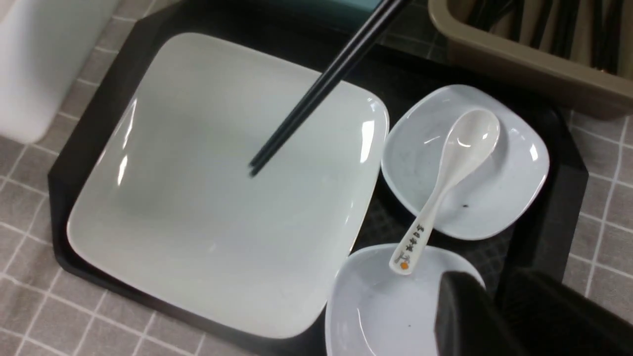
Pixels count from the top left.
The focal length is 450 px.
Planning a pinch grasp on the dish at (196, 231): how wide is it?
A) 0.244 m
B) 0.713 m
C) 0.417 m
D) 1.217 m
A
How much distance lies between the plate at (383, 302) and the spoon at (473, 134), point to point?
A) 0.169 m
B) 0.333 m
A
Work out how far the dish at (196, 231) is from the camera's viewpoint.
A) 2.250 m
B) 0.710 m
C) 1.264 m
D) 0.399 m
D
